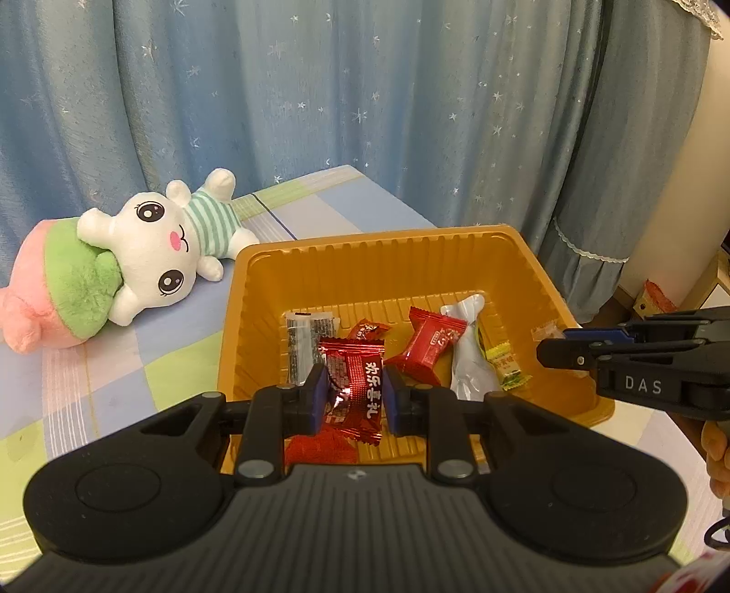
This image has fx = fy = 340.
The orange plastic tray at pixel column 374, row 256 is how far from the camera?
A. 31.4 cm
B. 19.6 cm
A.
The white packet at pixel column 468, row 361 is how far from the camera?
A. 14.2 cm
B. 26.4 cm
B.
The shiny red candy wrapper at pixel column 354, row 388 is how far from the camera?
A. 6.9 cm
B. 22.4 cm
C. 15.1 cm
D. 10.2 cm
C.
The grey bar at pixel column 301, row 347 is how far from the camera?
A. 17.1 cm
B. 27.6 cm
B.
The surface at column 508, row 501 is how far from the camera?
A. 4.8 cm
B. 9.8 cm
A.
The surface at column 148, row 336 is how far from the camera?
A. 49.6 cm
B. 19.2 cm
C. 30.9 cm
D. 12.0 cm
C.
